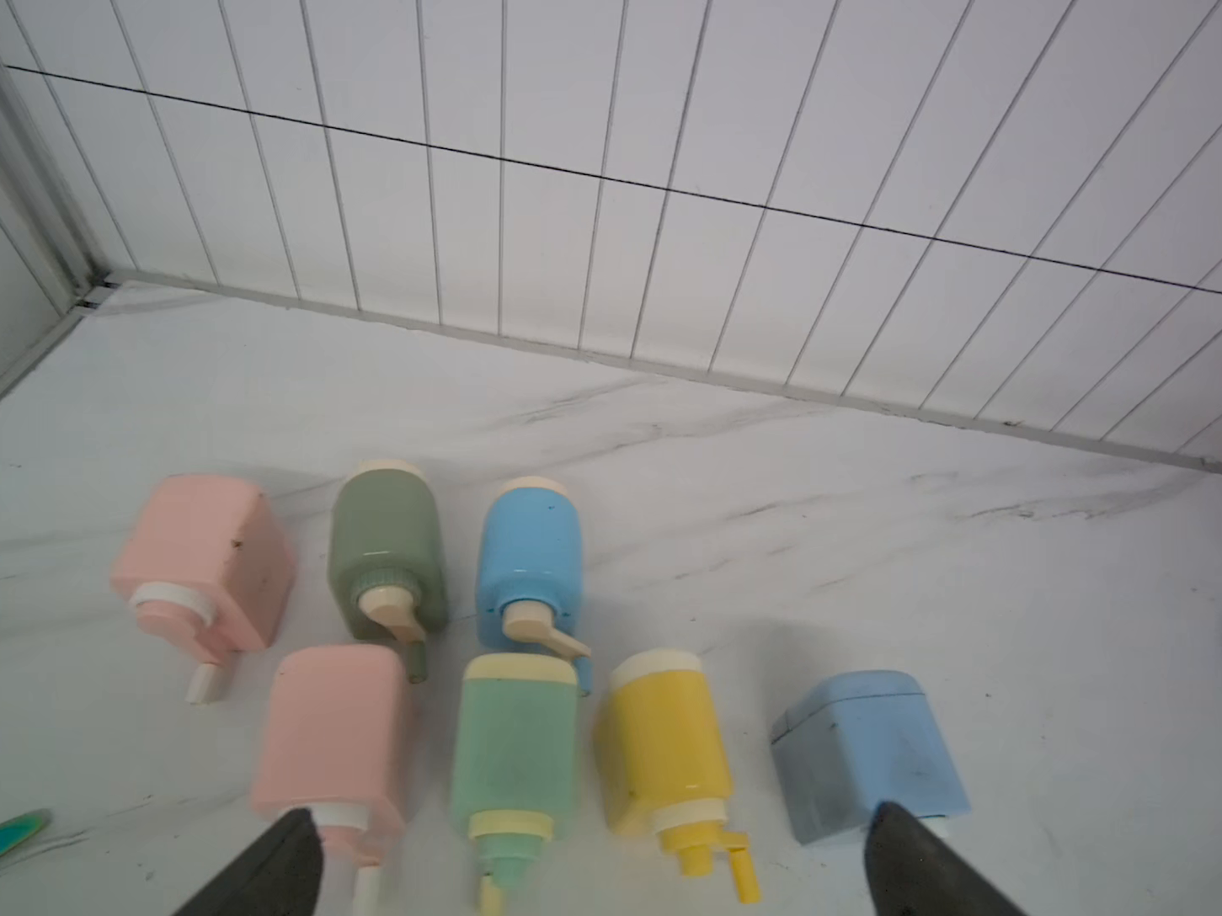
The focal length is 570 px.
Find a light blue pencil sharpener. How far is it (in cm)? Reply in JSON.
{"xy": [857, 745], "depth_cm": 25.7}
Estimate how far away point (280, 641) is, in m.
0.328
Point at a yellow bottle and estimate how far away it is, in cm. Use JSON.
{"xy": [661, 752], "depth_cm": 24.4}
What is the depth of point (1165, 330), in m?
0.472
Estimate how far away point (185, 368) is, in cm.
44.0
